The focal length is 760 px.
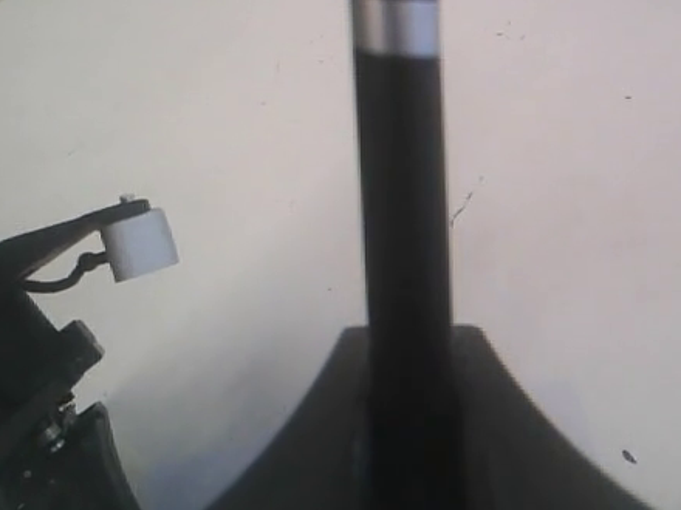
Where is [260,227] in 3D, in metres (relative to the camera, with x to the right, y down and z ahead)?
(-0.048, -0.017, 0.464)

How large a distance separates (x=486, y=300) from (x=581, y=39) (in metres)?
0.244

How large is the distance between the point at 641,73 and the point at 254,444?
32.3 centimetres

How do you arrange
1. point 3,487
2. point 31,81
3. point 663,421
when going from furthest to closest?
1. point 31,81
2. point 663,421
3. point 3,487

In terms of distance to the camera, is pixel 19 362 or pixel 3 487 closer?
pixel 3 487

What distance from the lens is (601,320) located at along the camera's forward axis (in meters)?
0.343

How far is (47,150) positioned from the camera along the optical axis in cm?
61.2

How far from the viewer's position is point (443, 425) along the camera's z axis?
9.6 cm

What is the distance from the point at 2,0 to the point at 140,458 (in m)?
0.758

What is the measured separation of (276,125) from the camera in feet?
1.786

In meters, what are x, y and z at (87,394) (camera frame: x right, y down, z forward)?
(-0.127, 0.070, 0.407)

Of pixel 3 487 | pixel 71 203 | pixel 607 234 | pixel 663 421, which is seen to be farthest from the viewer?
pixel 71 203

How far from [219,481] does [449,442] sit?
0.268 meters

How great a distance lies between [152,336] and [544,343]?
0.208 meters

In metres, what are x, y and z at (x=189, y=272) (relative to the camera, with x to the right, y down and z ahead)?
(-0.087, 0.010, 0.454)

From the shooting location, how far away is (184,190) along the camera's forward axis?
20.33 inches

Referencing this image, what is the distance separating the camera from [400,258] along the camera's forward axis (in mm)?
88

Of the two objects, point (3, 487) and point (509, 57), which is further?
point (509, 57)

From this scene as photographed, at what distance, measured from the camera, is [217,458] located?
35.4 cm

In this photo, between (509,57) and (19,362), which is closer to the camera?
(19,362)

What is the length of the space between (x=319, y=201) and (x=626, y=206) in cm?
18.0

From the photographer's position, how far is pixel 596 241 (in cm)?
37.7

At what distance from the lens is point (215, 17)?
717mm
